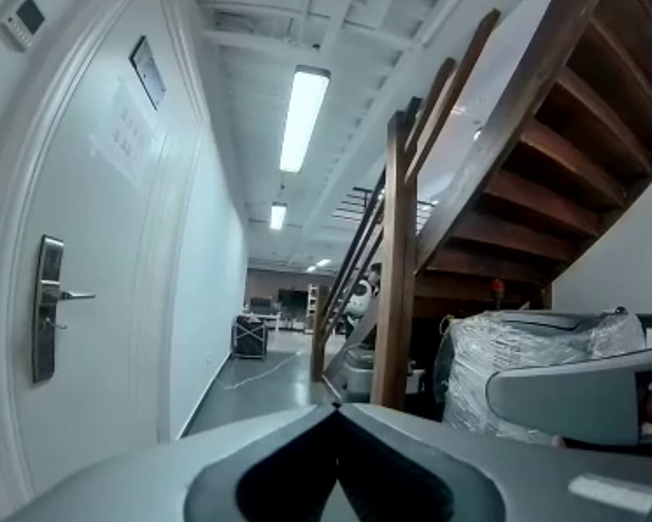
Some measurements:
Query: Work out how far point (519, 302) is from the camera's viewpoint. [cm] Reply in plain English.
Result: Along the camera's viewing axis, point (519, 302) is 171.3 centimetres out.
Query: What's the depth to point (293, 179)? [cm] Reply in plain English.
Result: The distance from the camera to point (293, 179) is 318.1 centimetres.
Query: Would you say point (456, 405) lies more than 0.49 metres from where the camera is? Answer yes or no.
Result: Yes
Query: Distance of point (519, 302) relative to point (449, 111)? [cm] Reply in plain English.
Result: The vector from point (449, 111) to point (519, 302) has a length of 146.5 centimetres.
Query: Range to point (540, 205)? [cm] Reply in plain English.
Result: Point (540, 205) lies at roughly 108.8 centimetres from the camera.
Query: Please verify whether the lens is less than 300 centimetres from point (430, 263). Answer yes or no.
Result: Yes
